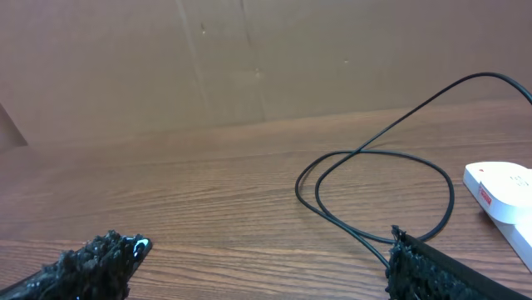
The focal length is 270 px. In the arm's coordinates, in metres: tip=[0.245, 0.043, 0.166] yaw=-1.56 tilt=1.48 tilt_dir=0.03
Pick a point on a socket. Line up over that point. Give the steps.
Socket: pixel (499, 183)
Spot straight below the gripper: below the picture
Gap right in the picture: about 0.213 m
Gap up in the picture: about 0.151 m
Picture right, in the arm's axes = (cos(yaw), sin(yaw)) = (cos(-1.56), sin(-1.56)) = (0.011, -1.000)
Picture up, in the arm's axes = (-sin(yaw), cos(yaw)) = (1.000, 0.011)
Move = gap right * picture right + gap up * picture up = 0.213 * (0.011, -1.000) + 0.151 * (1.000, 0.011) = (0.153, -0.211) m
Goal = tip + move = (0.245, 0.043) + (0.153, -0.211) = (0.398, -0.168) m
Distance to move = sqrt(0.153^2 + (-0.211)^2) = 0.261 m
Lined up to begin with (within 0.02 m)? 0.261 >= 0.02, so no
